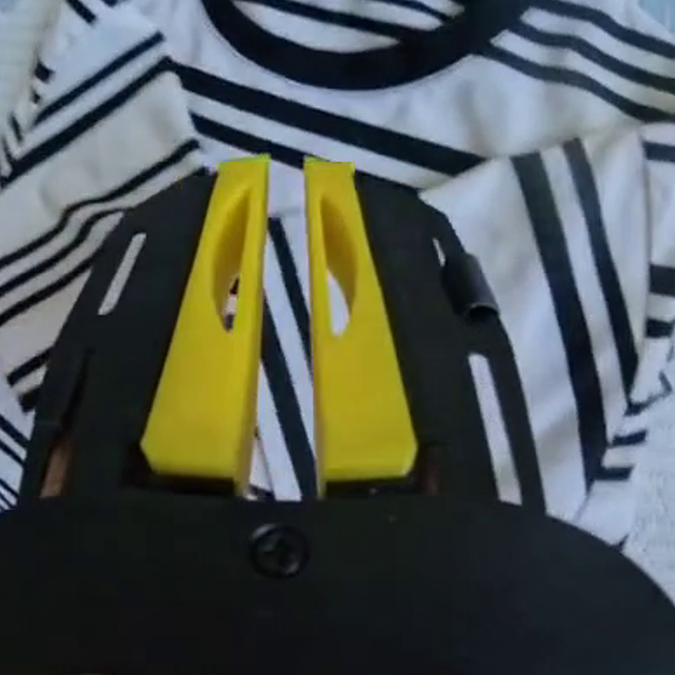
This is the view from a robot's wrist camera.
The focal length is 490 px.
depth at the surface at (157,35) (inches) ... 8
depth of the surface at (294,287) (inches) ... 9
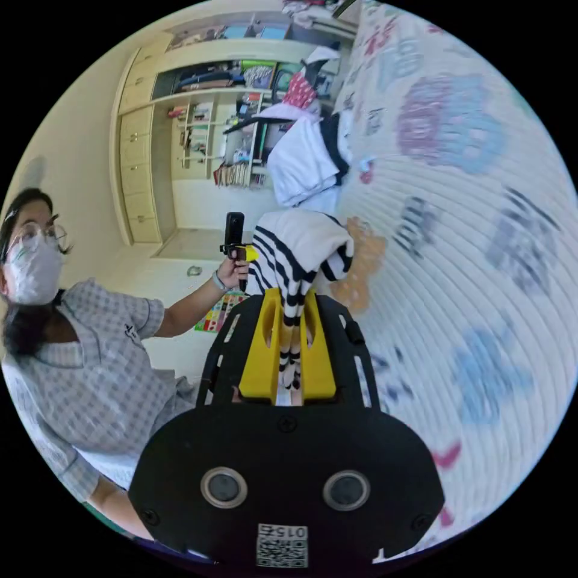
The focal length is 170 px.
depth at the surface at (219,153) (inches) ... 66
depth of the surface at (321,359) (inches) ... 3
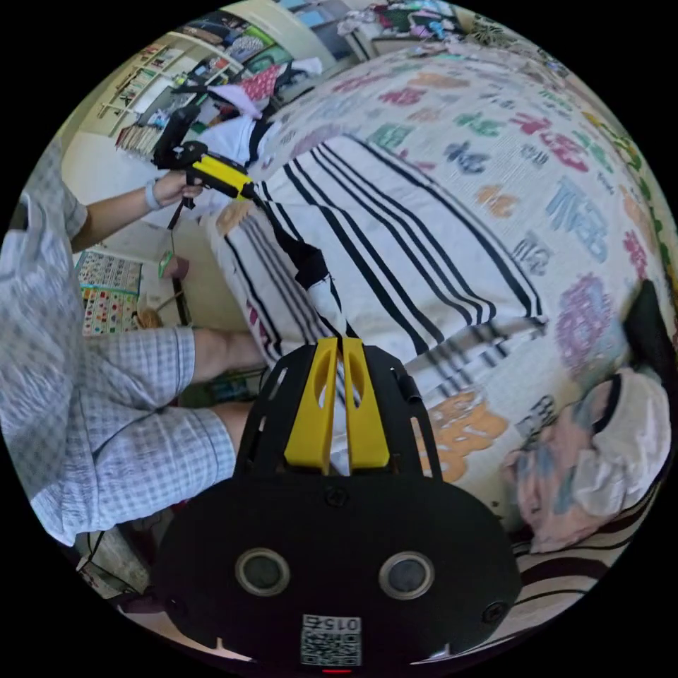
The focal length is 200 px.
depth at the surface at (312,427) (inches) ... 3
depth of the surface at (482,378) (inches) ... 8
